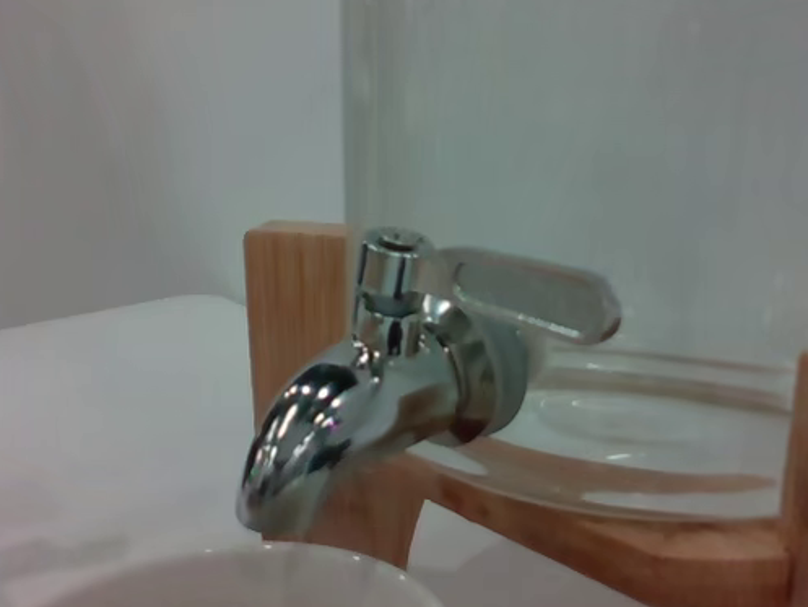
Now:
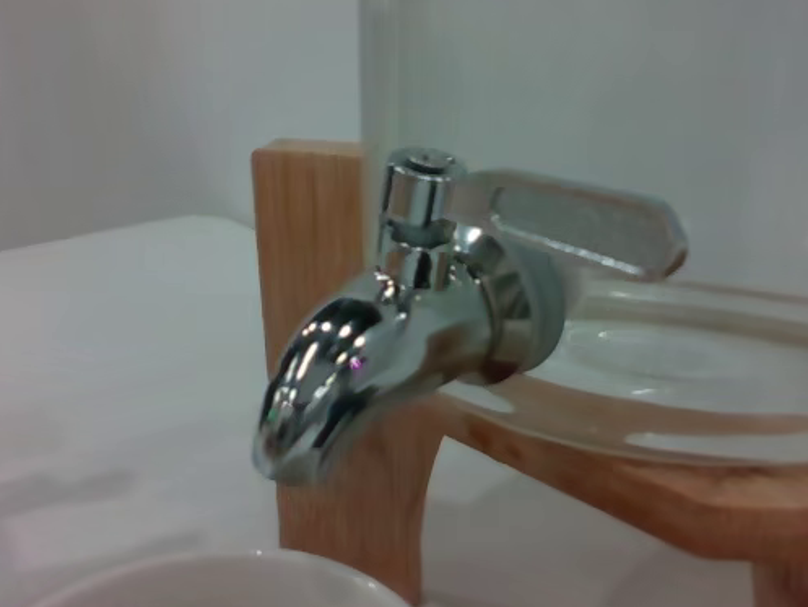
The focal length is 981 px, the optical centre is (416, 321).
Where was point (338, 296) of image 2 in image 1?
[318, 362]
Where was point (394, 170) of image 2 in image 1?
[367, 247]
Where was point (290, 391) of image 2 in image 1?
[271, 449]
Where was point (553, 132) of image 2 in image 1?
[513, 214]
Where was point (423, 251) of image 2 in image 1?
[395, 320]
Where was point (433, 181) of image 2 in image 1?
[402, 257]
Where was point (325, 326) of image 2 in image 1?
[305, 389]
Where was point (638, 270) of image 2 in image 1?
[578, 335]
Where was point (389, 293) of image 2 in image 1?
[364, 359]
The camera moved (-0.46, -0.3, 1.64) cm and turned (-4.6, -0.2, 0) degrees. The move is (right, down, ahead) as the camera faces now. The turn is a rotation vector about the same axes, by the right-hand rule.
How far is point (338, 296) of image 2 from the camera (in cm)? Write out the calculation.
Same point in image 1: (318, 362)
Lens distortion: small
With the camera's turn undone = (318, 362) rotated by (4.6, 0.2, 0) degrees = (321, 283)
Parallax in x = 321 - 338 = -17 px
Pixels from centre = 321 - 416 = -95 px
Depth = (focal length * move right - pixels from centre * move ahead) / parallax = (981 * (-0.46) - (-95) * 1.64) / (-17) = (-451.26 - (-155.8)) / (-17) = -295.46 / (-17) = 17.4 cm
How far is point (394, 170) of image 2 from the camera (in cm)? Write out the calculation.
Same point in image 1: (367, 247)
Lens distortion: small
With the camera's turn undone = (367, 247) rotated by (4.6, 0.2, 0) degrees = (370, 167)
Parallax in x = 370 - 394 = -24 px
Pixels from centre = 370 - 416 = -46 px
Depth = (focal length * move right - pixels from centre * move ahead) / parallax = (981 * (-0.46) - (-46) * 1.64) / (-24) = (-451.26 - (-75.44)) / (-24) = -375.82 / (-24) = 15.7 cm
